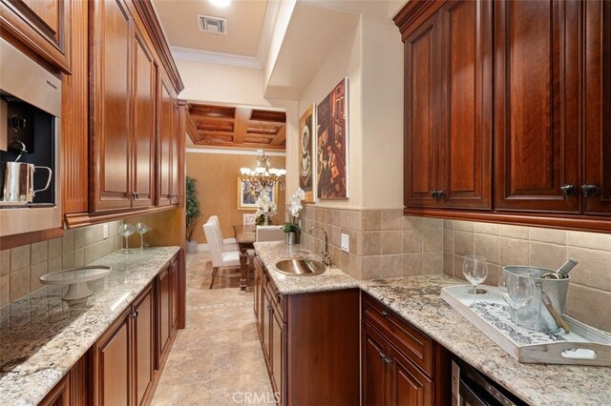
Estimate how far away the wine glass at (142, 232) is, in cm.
263.0
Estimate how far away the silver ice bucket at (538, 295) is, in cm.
99.0
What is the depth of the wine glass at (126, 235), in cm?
246.7
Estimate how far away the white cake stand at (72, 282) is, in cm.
131.8
